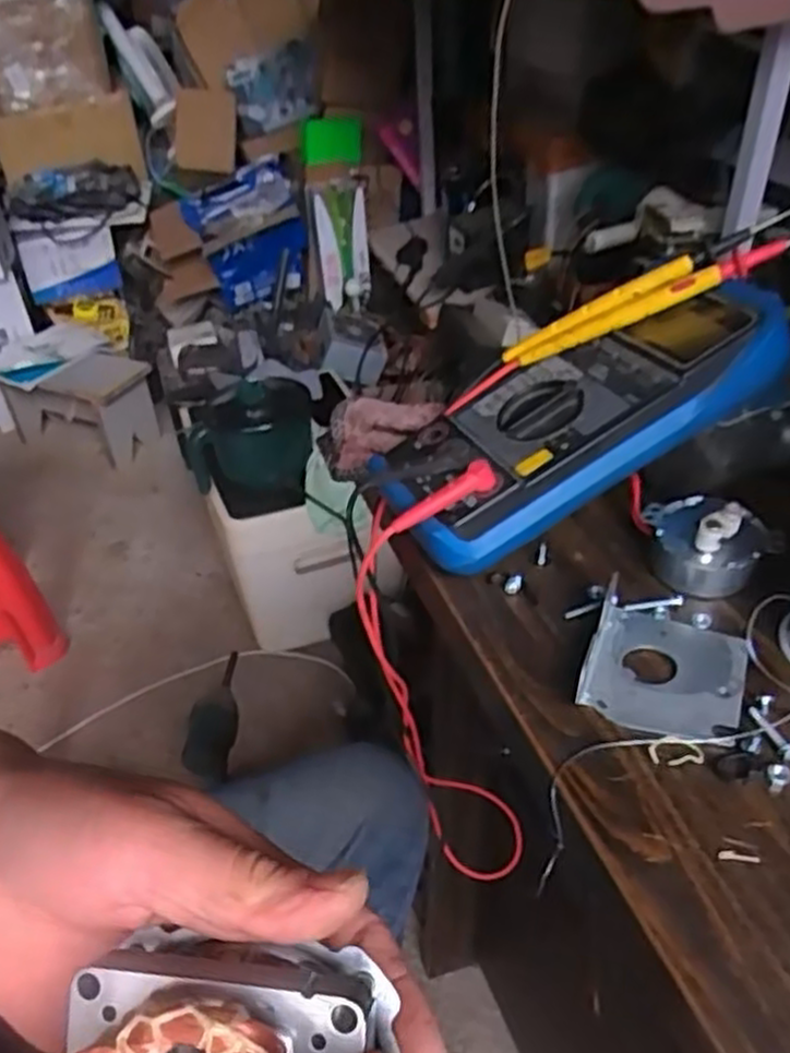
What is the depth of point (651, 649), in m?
0.34
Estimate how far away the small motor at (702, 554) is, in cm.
38.4
